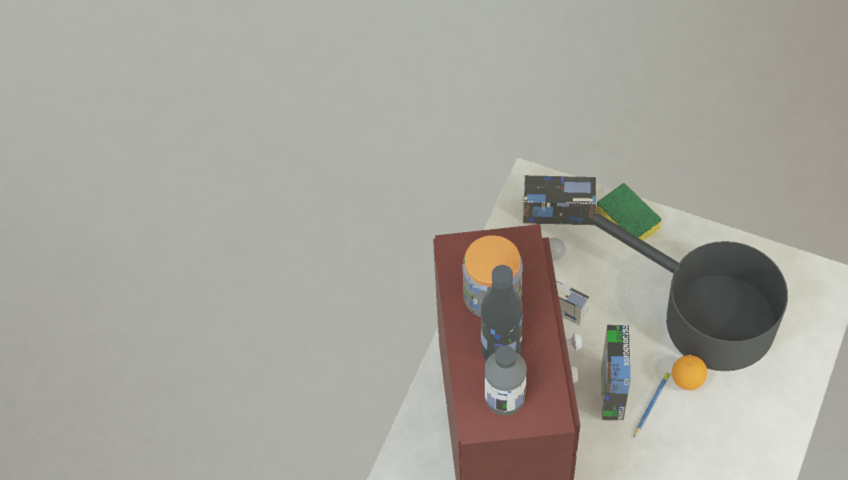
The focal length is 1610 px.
Of the surface at (655, 409) and the jar located at (483, 265), the one in front from the camera's view is the jar located at (483, 265).
Seen from the camera, of the box located at (559, 200) and the surface at (842, 91) the further one is the surface at (842, 91).
The actual distance between the box located at (559, 200) and the ball located at (557, 248) is close to 0.1 m.
From the camera's viewpoint, the farther of the surface at (170, 263) and the ball located at (557, 248) is the surface at (170, 263).
Of the surface at (627, 211) and the surface at (260, 233), the one nearer the lens is the surface at (627, 211).
The surface at (576, 162) lies at roughly 3.9 m from the camera.
In this image, the depth of the surface at (209, 102) is roughly 4.0 m.
The estimated distance from the jar located at (483, 265) to the surface at (209, 102) is 1.8 m.
